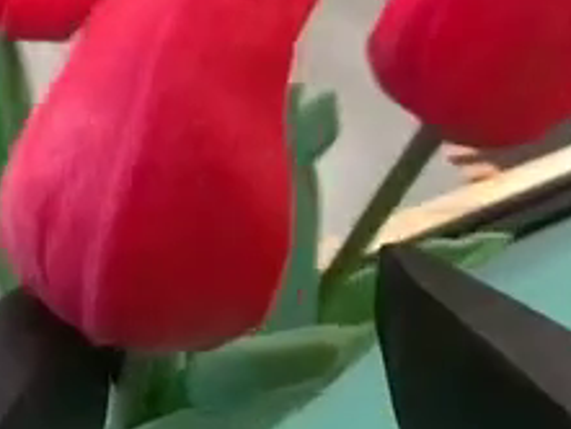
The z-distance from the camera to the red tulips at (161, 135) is 7.5 centimeters.
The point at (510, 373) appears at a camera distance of 7.6 centimeters.
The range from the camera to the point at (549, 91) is 11.6 centimeters.
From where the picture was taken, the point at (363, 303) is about 15.9 centimeters away.
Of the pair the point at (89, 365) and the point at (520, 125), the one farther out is the point at (520, 125).
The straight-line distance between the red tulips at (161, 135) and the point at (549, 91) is 6.3 centimeters.
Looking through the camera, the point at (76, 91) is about 7.9 centimeters away.
